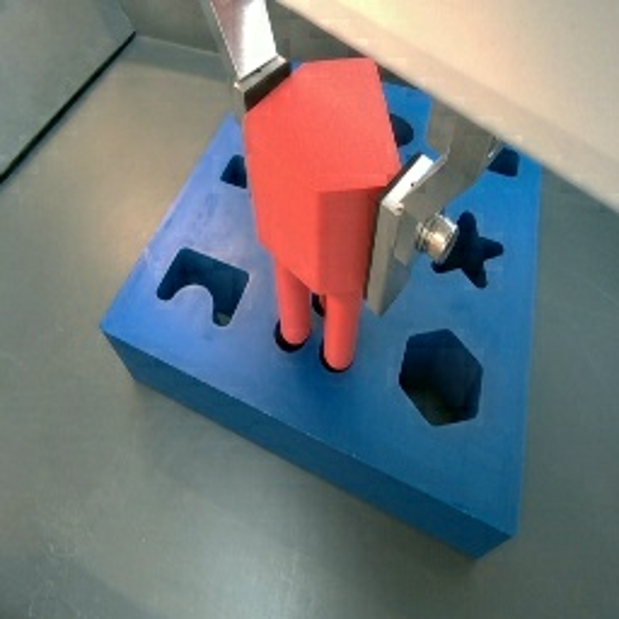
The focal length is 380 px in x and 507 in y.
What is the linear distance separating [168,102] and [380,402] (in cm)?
33.5

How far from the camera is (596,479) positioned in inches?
8.44

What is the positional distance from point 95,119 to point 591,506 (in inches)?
18.56

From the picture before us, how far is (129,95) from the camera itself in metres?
0.40

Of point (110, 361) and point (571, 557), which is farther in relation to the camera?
point (110, 361)

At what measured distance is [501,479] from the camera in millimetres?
168

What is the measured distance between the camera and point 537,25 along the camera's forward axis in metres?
0.06

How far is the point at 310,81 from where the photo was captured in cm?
13.3

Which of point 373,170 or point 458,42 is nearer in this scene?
point 458,42

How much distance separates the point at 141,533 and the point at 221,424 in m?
0.06

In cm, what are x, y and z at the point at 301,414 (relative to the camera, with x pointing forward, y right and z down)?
(18.6, -0.1, 3.9)

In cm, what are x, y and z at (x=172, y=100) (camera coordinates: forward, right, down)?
(39.2, -13.5, -16.4)

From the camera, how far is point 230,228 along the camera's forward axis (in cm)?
24.2

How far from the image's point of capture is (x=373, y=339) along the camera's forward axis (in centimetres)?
20.2

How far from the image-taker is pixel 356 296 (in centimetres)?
15.0

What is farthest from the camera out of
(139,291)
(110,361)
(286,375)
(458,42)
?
(110,361)

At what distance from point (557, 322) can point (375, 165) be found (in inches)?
8.49

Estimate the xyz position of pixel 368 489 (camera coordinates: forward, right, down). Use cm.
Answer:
(19.6, 3.4, 7.1)

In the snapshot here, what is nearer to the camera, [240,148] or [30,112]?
[240,148]

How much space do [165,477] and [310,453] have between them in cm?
9.2

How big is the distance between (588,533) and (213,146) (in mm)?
296

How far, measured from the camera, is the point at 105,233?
1.027 ft

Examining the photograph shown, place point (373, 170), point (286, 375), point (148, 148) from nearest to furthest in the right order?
point (373, 170)
point (286, 375)
point (148, 148)
